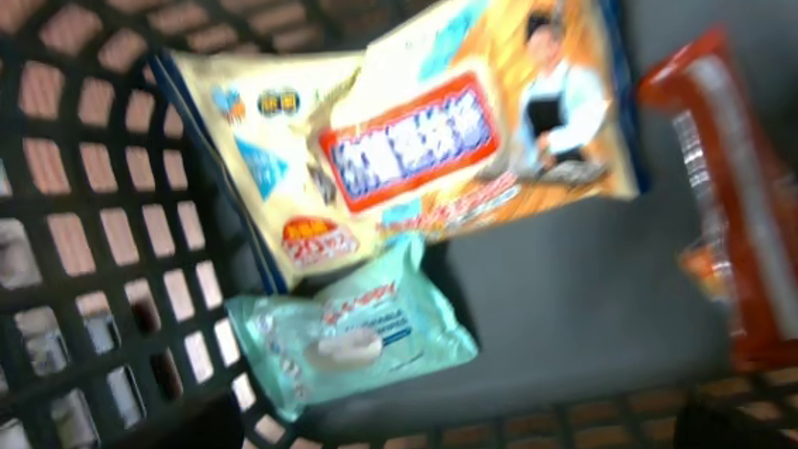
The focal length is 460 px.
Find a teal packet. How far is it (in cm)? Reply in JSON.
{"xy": [336, 345], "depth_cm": 25.5}
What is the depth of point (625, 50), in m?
0.242
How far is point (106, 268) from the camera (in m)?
0.207
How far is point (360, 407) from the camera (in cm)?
28.7
